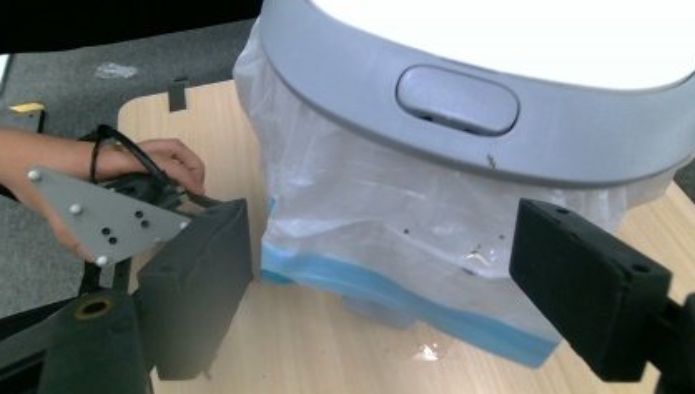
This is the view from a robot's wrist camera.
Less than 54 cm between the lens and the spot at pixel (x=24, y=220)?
No.

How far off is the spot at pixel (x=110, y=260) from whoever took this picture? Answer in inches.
Somewhere near 9 in.

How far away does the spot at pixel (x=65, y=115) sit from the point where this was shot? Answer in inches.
That's 50 in.

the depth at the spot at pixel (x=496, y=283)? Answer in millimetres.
Close to 139 mm.

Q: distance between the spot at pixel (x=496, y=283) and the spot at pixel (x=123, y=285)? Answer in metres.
Looks like 0.28 m.

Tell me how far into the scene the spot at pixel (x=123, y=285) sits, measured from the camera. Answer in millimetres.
Around 287 mm.

